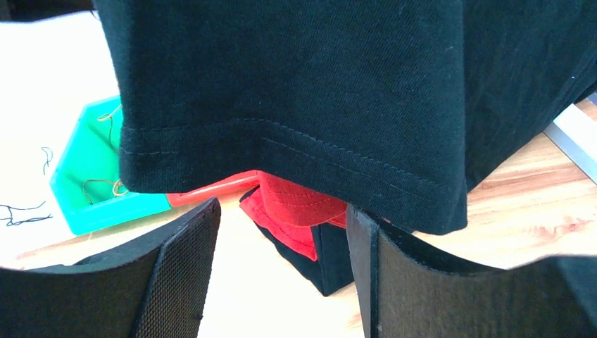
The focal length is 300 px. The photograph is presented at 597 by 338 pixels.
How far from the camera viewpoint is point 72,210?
0.338 metres

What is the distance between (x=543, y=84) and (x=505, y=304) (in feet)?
0.838

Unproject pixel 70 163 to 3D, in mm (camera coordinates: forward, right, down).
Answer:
(357, -268, -4)

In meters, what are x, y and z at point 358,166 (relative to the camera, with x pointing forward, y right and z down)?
(0.112, 0.023, 0.000)

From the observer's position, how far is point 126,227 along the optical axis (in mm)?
370

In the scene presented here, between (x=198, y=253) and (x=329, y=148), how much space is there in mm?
63

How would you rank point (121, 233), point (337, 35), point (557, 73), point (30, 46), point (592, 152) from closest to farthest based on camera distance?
1. point (337, 35)
2. point (557, 73)
3. point (592, 152)
4. point (121, 233)
5. point (30, 46)

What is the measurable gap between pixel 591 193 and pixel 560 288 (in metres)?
0.333

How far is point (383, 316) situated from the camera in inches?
3.44

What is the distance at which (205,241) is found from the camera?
0.404ft

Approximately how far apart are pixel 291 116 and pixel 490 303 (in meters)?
0.081

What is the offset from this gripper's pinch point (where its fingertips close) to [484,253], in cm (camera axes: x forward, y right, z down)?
(10.9, 16.9, 5.4)

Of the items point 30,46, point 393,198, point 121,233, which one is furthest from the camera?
point 30,46

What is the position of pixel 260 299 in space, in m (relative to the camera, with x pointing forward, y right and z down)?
(0.279, -0.032, 0.123)

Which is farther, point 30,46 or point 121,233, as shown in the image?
point 30,46

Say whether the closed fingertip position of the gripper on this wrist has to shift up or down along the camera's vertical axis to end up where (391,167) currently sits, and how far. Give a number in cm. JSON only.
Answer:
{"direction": "up", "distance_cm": 1.9}

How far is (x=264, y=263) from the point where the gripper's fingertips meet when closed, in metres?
0.171

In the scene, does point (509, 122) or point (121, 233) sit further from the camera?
point (121, 233)

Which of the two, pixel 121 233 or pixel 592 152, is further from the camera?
pixel 121 233

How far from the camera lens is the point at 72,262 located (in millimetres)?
357

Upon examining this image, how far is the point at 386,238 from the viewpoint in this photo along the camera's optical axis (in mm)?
93

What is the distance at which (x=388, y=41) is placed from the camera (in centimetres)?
8.7

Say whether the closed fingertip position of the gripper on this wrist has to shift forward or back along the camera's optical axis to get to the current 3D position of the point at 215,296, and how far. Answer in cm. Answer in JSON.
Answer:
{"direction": "forward", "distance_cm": 14.2}

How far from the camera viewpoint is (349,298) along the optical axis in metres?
0.262

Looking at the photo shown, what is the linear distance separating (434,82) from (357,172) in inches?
1.59

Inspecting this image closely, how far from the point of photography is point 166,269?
0.285 ft

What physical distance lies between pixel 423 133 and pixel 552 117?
25.6cm
